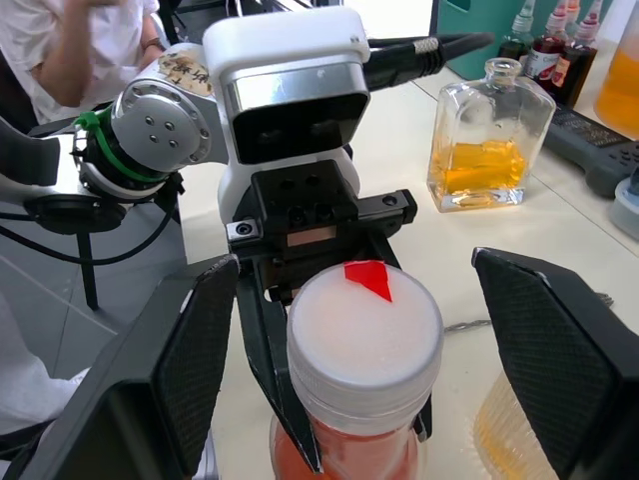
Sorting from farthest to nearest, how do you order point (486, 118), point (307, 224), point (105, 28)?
point (105, 28) > point (486, 118) > point (307, 224)

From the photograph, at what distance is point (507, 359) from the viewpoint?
0.288 feet

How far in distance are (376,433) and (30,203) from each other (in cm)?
28.2

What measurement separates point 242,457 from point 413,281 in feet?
0.678

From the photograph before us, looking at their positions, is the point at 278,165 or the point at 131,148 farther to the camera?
the point at 131,148

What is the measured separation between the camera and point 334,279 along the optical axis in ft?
0.339

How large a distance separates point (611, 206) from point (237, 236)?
1.383 feet

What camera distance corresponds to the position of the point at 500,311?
91 millimetres

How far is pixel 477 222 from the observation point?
39.6 centimetres

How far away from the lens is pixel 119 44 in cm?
101.1

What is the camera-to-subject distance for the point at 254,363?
4.96 inches

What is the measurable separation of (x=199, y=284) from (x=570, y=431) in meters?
0.071

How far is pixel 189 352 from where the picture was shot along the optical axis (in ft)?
0.219

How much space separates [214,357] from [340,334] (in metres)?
0.029

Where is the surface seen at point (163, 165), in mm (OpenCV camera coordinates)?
(-96, -44, 242)

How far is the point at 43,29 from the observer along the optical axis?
0.915 metres

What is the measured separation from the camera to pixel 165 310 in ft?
0.223

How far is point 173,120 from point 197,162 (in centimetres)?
3.3

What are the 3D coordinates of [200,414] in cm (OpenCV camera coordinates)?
(-2.2, 3.3, 7.2)

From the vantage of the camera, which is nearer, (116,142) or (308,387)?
(308,387)

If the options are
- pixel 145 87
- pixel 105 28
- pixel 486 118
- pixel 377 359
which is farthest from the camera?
pixel 105 28

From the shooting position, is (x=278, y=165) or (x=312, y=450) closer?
(x=312, y=450)

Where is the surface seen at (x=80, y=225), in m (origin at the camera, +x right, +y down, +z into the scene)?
(-0.173, -0.008, 0.283)
